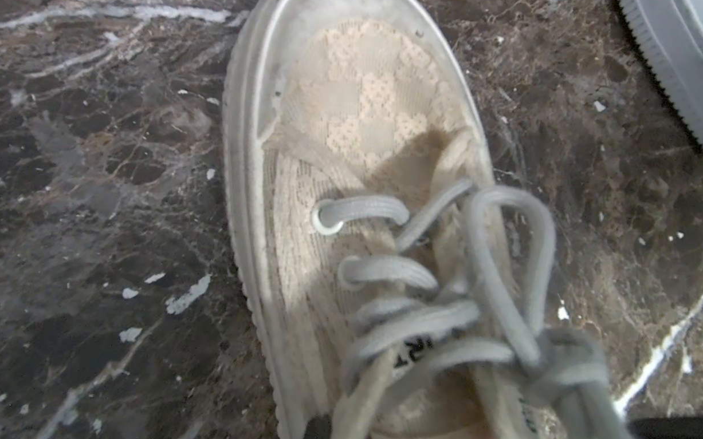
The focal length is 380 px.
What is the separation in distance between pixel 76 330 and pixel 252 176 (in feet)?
0.26

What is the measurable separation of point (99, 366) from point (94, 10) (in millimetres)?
128

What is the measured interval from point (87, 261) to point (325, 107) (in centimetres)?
9.6

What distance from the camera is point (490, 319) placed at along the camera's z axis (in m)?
0.09

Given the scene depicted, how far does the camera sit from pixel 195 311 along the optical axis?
5.39 inches

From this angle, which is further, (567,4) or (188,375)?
(567,4)

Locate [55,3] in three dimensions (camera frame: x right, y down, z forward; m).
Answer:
(-0.116, -0.079, 0.142)

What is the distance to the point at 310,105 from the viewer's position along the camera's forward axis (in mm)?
122

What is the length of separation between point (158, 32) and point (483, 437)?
0.570 ft

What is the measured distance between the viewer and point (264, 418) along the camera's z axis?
137 mm

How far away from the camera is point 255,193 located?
108 millimetres

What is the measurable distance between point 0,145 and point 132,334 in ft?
0.25

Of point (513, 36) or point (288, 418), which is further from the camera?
point (513, 36)

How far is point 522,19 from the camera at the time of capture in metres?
0.22

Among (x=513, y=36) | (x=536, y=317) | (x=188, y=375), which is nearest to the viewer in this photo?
(x=536, y=317)

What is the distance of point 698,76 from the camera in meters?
0.23

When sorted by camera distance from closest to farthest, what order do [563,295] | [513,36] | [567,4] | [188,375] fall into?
1. [188,375]
2. [563,295]
3. [513,36]
4. [567,4]

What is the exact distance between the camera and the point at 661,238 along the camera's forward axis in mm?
220

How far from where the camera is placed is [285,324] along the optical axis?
100mm

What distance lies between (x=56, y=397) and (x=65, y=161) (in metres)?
0.07

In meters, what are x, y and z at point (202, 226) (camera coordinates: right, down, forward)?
(-0.057, 0.003, 0.144)

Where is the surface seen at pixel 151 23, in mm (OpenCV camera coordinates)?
(-83, -76, 153)

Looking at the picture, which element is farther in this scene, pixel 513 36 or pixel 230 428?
pixel 513 36
